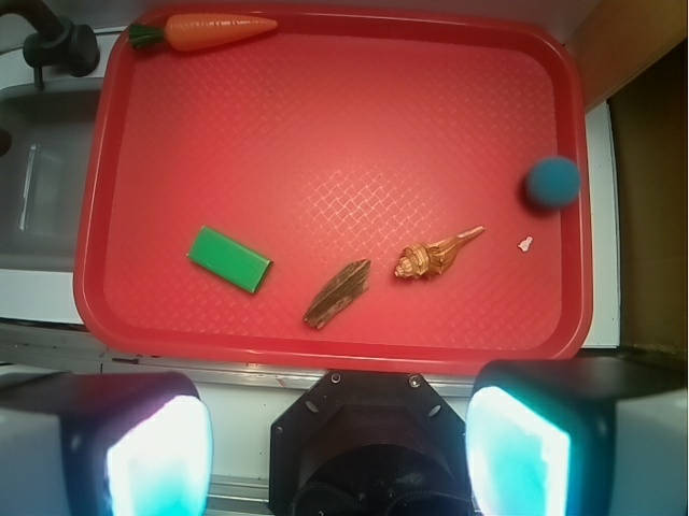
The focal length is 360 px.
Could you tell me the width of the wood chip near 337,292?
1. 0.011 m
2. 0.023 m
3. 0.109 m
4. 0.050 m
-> 2.
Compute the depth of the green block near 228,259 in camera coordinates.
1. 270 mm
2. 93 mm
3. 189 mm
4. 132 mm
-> 1.
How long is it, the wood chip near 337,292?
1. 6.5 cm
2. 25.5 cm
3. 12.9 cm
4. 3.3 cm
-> 1.
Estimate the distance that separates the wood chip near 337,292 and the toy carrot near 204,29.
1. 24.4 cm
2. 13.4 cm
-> 1.
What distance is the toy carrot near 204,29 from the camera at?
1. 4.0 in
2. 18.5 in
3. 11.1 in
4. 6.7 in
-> 3.
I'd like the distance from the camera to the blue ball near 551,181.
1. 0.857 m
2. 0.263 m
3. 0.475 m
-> 2.
